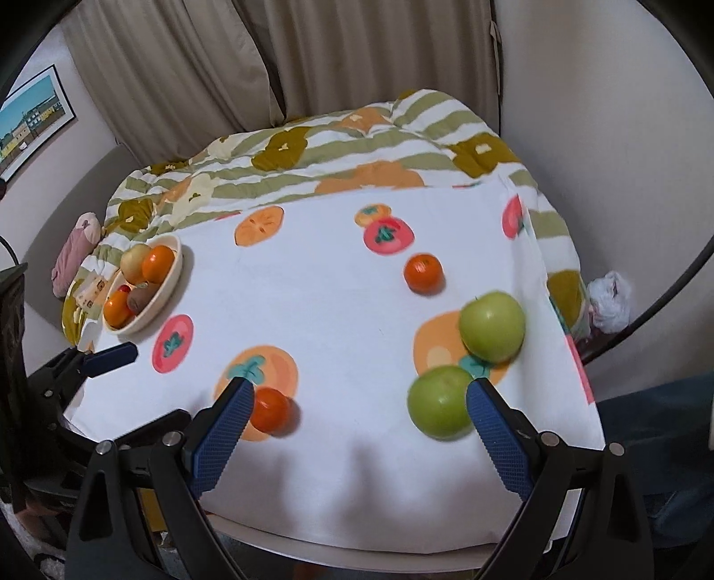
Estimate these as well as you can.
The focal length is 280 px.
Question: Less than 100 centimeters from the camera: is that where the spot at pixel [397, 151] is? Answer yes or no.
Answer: Yes

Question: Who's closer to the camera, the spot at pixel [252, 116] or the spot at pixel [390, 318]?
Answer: The spot at pixel [390, 318]

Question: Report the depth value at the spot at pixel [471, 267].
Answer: Approx. 26.9 centimeters

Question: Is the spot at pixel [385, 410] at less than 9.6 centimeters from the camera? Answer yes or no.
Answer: No

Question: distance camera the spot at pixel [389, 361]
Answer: Approx. 23.3 centimeters

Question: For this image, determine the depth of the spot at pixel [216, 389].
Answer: Approx. 24.8 centimeters

